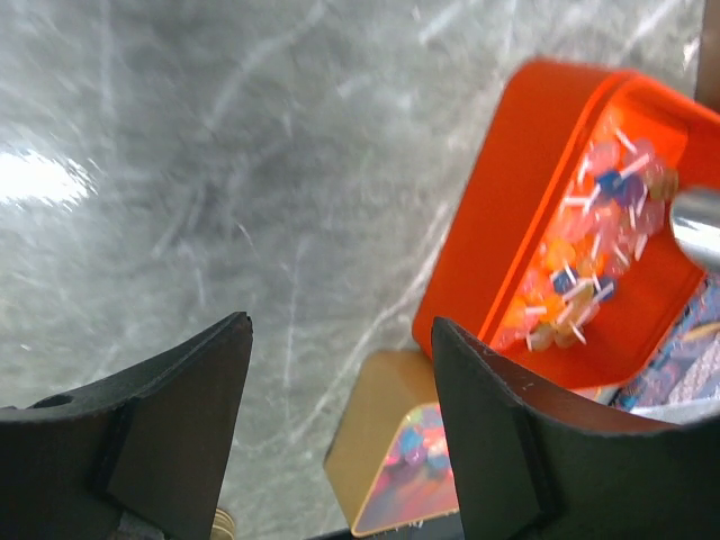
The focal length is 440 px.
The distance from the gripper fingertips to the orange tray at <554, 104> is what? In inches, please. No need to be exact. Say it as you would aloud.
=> six inches
